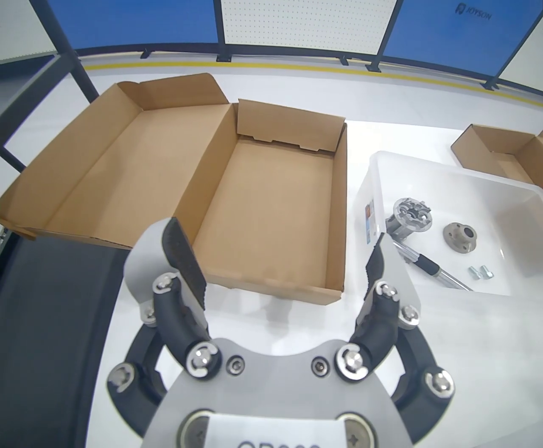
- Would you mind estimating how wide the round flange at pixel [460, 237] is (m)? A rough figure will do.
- 0.05 m
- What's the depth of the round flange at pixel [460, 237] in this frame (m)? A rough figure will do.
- 0.32 m
